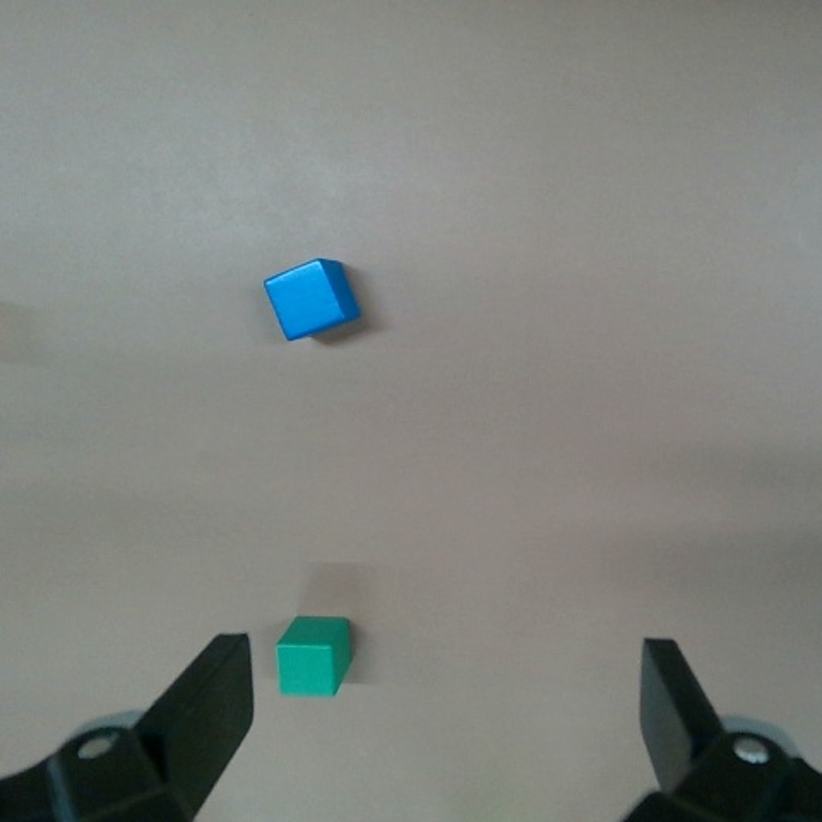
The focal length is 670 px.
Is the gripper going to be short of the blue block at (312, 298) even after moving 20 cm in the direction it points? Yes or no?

Yes.

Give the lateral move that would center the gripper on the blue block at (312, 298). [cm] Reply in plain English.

The lateral move that lines the hand up with the blue block at (312, 298) is 12.6 cm to the left.

